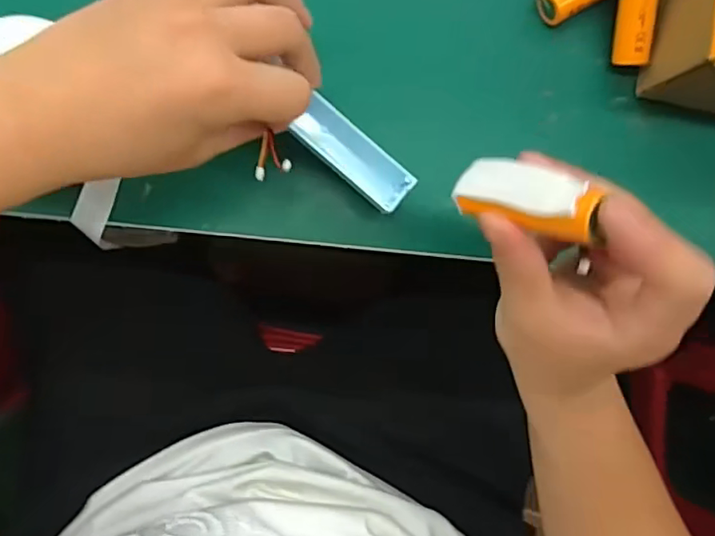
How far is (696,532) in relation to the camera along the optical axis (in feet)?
3.42

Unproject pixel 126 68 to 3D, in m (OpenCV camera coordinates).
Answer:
(-0.096, -0.083, 0.230)

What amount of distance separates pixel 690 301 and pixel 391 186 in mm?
165

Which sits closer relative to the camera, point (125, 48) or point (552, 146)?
point (125, 48)

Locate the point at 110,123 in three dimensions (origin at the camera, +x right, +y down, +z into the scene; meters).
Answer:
(-0.105, -0.061, 0.236)

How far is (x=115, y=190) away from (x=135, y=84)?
13.1 cm

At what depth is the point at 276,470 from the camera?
0.42 metres

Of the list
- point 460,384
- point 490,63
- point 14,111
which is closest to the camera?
point 14,111

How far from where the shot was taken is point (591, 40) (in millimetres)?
372

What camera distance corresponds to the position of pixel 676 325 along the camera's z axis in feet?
0.79

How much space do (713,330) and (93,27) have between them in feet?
3.16

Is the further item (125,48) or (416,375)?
(416,375)

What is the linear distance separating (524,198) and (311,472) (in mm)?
280

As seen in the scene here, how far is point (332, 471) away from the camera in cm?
42.9

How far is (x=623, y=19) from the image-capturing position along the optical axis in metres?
0.36

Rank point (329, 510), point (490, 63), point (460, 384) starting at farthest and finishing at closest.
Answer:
point (460, 384), point (329, 510), point (490, 63)

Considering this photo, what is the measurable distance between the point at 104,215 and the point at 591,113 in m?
0.33

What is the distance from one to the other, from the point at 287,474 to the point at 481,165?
27.6 centimetres

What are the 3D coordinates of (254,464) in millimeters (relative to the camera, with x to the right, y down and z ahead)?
(-77, 146, 421)

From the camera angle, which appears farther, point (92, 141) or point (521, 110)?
point (521, 110)

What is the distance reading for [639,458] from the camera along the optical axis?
1.134ft

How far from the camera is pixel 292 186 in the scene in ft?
1.19

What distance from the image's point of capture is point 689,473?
1349mm
